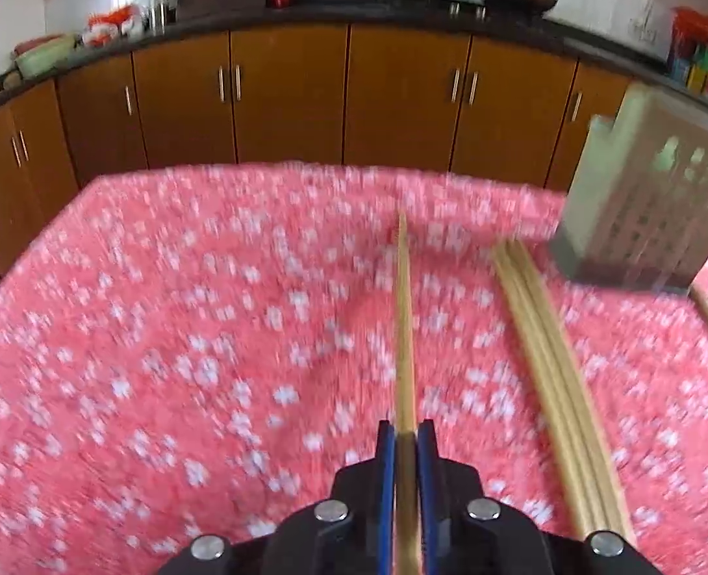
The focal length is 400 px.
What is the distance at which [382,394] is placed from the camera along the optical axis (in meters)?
0.182

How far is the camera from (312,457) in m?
0.157

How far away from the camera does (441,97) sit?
1202 mm

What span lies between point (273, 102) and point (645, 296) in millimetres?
1271

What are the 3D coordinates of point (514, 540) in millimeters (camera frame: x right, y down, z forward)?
(29, 47, 59)

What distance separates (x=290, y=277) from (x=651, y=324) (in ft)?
0.817

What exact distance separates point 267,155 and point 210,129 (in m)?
0.239

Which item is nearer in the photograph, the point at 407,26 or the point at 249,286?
the point at 249,286

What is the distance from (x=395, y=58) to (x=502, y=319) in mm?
1176

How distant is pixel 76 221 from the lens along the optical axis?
0.311 meters

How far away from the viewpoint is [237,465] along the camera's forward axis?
6.02 inches

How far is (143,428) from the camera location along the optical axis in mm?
163

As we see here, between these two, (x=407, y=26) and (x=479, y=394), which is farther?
(x=407, y=26)

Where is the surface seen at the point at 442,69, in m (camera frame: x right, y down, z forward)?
(0.258, -0.715, 1.138)

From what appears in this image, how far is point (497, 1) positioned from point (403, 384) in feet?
5.177

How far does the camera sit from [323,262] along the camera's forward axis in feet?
0.847

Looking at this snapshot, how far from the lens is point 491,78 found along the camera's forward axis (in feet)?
3.733

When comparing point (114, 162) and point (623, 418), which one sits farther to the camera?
point (114, 162)

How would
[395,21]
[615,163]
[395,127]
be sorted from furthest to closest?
[395,127], [395,21], [615,163]

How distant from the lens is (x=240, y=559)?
0.063 metres

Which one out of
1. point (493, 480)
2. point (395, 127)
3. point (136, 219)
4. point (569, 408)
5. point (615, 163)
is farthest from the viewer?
point (395, 127)

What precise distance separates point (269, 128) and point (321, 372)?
1.283 m

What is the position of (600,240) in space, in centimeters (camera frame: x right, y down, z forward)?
(16.1, -3.6, 22.8)
